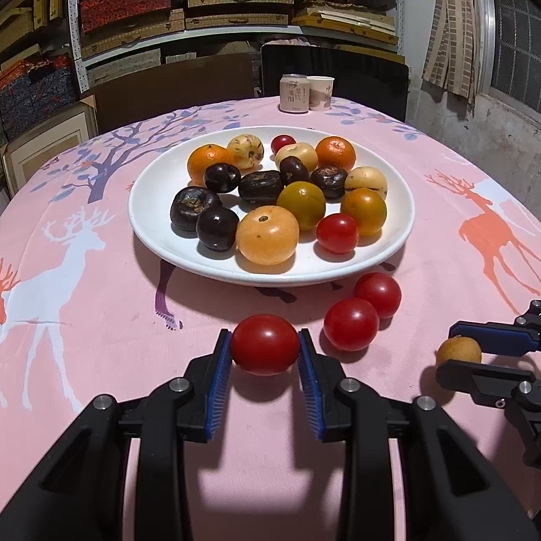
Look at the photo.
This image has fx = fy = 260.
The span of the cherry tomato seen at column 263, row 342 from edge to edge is 3.0 centimeters.
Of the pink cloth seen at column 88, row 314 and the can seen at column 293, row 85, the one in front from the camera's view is the pink cloth.
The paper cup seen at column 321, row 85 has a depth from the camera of 44.6 centimeters.
